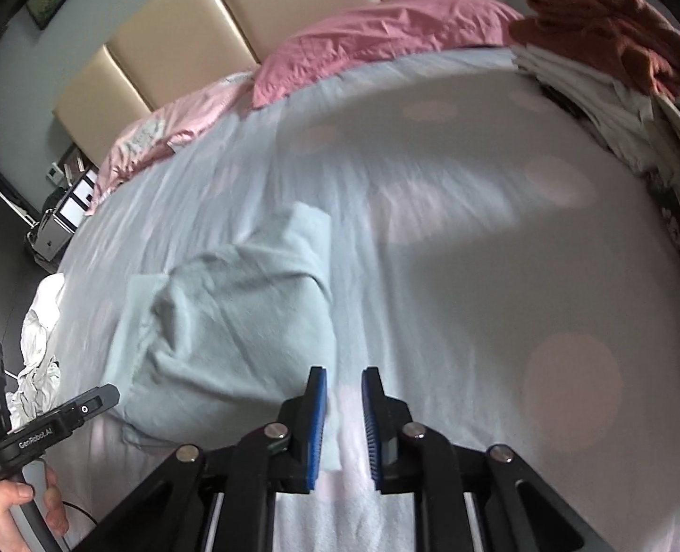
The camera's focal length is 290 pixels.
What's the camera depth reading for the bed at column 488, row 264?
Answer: About 0.168 metres
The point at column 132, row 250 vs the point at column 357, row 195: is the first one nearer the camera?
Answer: Nope
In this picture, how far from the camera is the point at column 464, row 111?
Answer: About 0.268 metres
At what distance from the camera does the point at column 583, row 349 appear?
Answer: About 0.117 metres
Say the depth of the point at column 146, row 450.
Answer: About 0.178 metres
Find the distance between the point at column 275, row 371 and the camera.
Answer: About 0.155 metres
